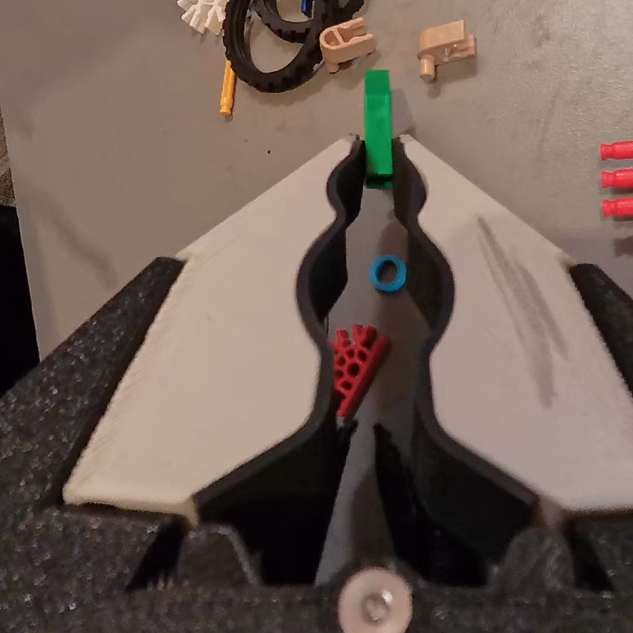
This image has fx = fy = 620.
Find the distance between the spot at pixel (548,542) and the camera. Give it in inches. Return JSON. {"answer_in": 2.4}
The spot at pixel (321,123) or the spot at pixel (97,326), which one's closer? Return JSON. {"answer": "spot at pixel (97,326)"}
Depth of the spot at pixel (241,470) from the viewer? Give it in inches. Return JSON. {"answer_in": 2.8}
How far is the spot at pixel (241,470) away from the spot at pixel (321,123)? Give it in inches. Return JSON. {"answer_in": 5.3}
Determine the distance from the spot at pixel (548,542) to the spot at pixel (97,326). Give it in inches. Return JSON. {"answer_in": 2.4}
